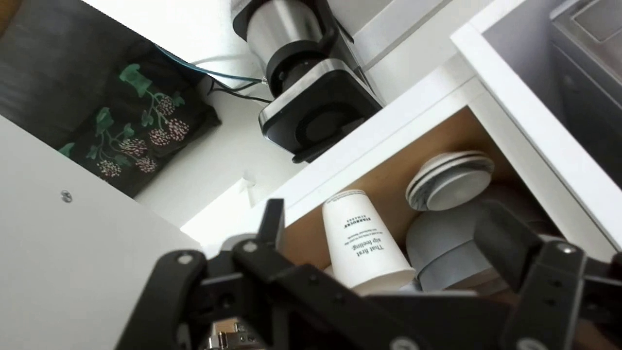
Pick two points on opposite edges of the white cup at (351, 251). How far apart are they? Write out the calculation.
True span: about 6.4 cm
Endpoints: (331, 265), (387, 229)
Span in pixels = sqrt((387 - 331)^2 + (265 - 229)^2) = 67 px
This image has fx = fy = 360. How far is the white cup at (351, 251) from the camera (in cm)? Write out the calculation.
Depth = focal length * true span / span in pixels = 360 * 6.4 / 67 = 34.4 cm
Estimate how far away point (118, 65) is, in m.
1.181
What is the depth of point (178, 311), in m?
0.087
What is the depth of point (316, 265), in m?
0.512
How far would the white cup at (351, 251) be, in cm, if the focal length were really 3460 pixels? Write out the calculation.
Depth = focal length * true span / span in pixels = 3460 * 6.4 / 67 = 330.5 cm
